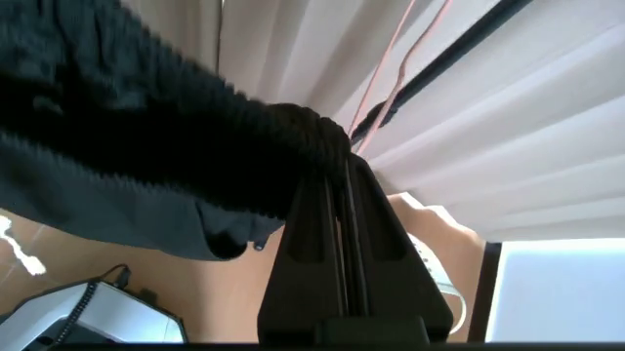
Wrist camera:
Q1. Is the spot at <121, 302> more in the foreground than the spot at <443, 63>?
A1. No

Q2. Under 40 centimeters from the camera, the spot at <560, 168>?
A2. No

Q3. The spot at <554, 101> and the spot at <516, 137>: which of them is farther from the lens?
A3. The spot at <516, 137>

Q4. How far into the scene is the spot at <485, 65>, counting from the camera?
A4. 66.6 centimeters

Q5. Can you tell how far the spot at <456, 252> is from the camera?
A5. 143.2 centimeters

